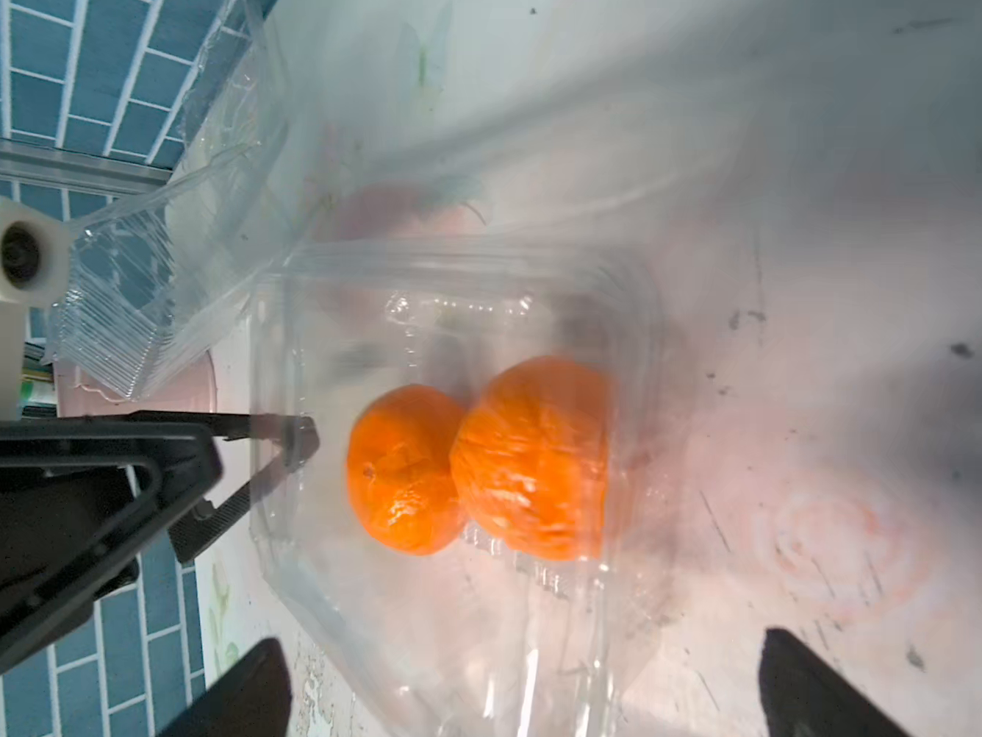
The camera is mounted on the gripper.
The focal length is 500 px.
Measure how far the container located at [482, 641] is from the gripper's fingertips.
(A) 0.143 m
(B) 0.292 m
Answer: (A)
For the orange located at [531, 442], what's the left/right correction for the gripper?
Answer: Right by 0.005 m
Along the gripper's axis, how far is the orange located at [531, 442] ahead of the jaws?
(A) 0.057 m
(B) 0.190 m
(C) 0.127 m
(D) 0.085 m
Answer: (A)
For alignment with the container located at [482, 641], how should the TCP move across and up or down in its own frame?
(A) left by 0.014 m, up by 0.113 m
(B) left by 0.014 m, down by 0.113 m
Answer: (B)
